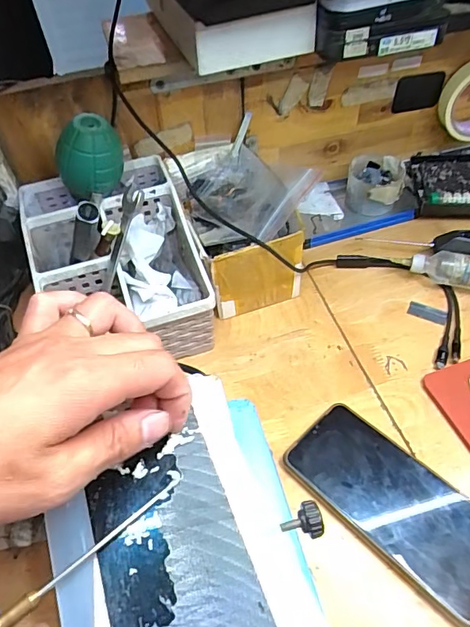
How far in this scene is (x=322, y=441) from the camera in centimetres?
38.7

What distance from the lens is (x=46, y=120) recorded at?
0.470 metres

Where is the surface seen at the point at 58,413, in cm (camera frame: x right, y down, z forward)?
(-7.8, 4.4, 20.7)

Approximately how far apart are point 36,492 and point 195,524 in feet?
0.259

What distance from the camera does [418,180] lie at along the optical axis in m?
0.571

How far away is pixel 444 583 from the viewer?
31.5cm

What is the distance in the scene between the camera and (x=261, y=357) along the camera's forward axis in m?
0.463

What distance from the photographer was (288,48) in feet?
1.301

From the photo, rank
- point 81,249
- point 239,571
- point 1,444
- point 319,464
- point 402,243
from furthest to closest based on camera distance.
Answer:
point 402,243, point 81,249, point 319,464, point 239,571, point 1,444

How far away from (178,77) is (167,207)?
0.130 m

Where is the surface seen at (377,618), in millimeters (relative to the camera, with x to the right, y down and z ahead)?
(96, 204, 314)

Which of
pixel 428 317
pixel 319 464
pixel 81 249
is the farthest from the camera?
pixel 428 317

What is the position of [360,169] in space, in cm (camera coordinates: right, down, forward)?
(15.6, -17.9, 58.5)

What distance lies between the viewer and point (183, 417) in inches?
10.14

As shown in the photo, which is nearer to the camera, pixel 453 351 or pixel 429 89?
pixel 453 351

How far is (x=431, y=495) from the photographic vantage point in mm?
354

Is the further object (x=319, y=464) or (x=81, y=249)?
(x=81, y=249)

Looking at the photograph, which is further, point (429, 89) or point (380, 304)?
point (429, 89)

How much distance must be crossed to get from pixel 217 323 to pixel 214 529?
28.2 centimetres

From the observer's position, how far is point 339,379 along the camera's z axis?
1.430 feet

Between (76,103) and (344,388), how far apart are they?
383 mm

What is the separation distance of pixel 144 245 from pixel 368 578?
339 mm

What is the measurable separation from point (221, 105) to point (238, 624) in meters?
0.472
